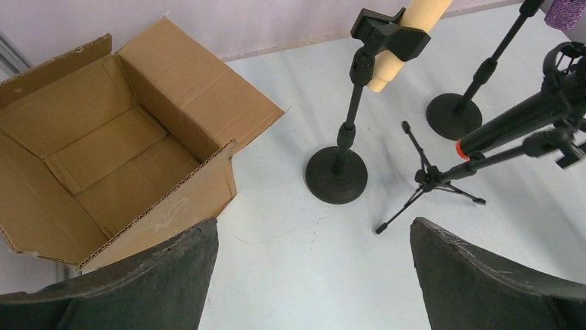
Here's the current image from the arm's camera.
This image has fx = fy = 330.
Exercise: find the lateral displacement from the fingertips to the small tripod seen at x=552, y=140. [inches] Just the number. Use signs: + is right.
9.8

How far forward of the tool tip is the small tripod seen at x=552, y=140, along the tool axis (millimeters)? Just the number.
170

